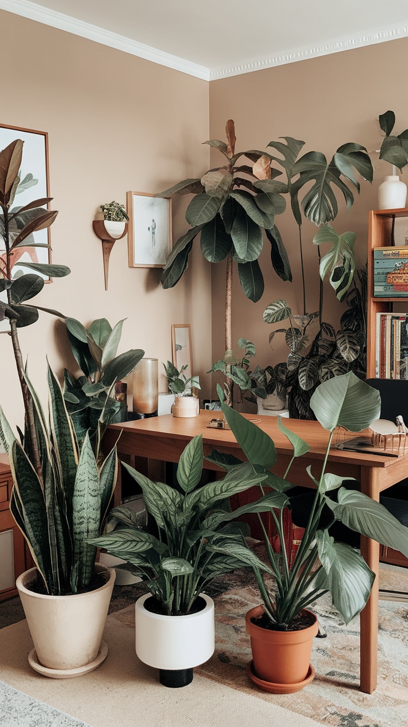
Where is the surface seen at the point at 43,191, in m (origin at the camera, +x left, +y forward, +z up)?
(0.85, 3.51, 0.91)

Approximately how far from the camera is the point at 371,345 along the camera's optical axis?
362 centimetres

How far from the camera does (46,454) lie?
96.9 inches

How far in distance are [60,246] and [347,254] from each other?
155 cm

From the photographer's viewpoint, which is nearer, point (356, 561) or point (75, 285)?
point (356, 561)

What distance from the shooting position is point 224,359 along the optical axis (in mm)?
4113

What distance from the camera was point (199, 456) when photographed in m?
2.40

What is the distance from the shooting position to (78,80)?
3695mm

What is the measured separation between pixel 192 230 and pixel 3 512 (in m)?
1.96

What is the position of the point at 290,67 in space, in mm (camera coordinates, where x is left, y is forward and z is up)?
(-549, 4207, 1876)

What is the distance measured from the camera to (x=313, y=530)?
93.4 inches

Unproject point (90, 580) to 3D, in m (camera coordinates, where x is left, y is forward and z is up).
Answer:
(0.44, 2.55, -0.84)

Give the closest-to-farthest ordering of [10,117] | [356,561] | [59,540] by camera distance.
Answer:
[356,561], [59,540], [10,117]

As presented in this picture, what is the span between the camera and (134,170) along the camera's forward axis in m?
4.07

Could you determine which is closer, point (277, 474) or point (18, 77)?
point (277, 474)

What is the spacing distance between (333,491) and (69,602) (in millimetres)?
1233

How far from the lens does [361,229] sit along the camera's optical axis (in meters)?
3.98

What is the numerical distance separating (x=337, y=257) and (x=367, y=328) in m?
0.44

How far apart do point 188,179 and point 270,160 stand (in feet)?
1.91

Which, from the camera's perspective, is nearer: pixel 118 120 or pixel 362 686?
pixel 362 686

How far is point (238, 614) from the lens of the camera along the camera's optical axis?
299cm

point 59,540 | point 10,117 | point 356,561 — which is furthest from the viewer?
point 10,117

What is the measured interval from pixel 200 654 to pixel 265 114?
3.36 m
